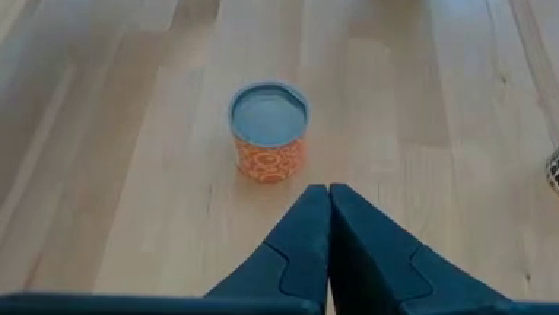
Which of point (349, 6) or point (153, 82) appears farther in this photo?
point (349, 6)

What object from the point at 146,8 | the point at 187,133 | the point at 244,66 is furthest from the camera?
the point at 146,8

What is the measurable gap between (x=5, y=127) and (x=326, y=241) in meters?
0.440

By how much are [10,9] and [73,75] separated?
0.166m

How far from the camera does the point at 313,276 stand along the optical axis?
65mm

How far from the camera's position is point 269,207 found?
398 millimetres

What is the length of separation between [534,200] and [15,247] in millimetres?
428

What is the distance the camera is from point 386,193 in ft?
1.333

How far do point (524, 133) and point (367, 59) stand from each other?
16.6cm

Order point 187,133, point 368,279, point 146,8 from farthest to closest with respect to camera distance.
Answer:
1. point 146,8
2. point 187,133
3. point 368,279

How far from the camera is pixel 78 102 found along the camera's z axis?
44.7 cm

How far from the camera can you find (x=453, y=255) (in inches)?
14.91

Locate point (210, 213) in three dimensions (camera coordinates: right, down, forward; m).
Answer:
(-0.057, 0.046, 0.394)

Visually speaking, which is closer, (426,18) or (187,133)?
(187,133)

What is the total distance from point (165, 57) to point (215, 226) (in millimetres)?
194

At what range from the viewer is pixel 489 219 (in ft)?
1.298

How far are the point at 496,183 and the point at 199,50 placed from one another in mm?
313

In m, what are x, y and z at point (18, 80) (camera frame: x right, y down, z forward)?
(-0.257, -0.076, 0.459)

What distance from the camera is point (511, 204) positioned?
0.402 m

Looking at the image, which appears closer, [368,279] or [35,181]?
[368,279]

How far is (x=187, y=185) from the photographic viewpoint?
1.333 ft

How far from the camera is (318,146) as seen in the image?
0.428 metres

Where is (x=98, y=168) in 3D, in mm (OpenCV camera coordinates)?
(-157, 9, 412)
